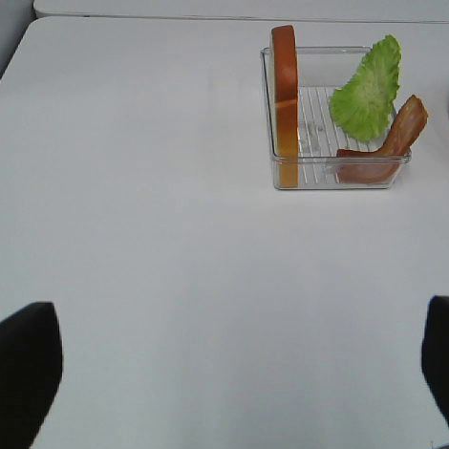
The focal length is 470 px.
If this photo were flipped top-to-bottom, on which side of centre would the lettuce be: right or left?
Answer:
right
Would the lettuce mostly fit inside a crop of the image's right half?
Answer:
yes
